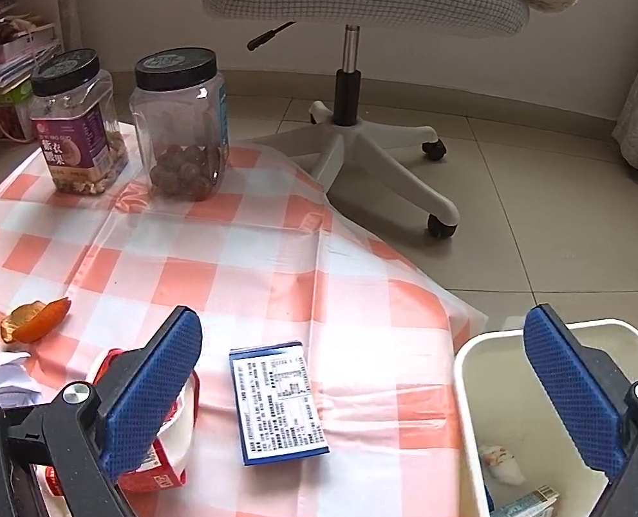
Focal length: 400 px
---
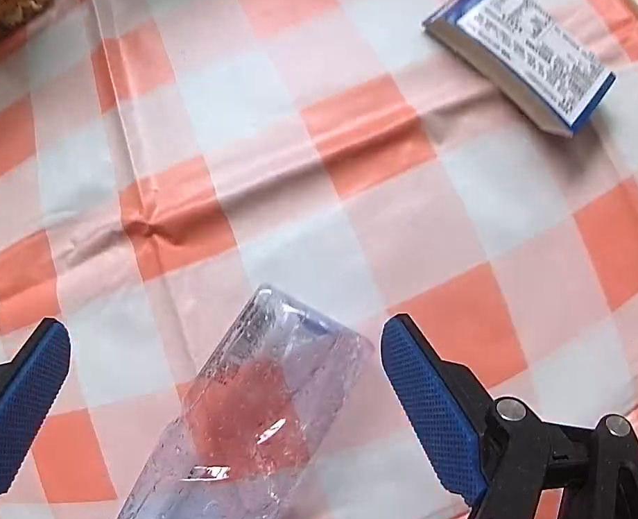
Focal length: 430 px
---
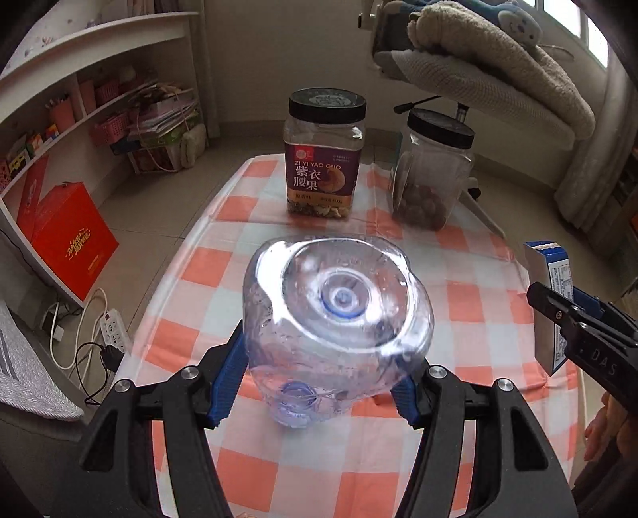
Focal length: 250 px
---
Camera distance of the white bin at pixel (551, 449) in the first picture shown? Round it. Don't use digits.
forty-four centimetres
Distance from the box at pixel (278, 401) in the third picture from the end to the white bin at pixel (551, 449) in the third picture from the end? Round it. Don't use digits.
forty-two centimetres
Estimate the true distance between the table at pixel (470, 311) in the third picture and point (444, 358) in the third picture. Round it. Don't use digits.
eight centimetres
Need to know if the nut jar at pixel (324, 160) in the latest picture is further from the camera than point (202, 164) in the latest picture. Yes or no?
no
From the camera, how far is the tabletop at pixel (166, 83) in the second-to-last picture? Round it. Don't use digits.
twenty-three centimetres
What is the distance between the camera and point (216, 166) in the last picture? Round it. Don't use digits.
ninety-six centimetres
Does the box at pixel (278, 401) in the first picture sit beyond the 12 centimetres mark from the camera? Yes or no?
yes
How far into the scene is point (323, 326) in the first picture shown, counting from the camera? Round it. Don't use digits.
thirty-four centimetres
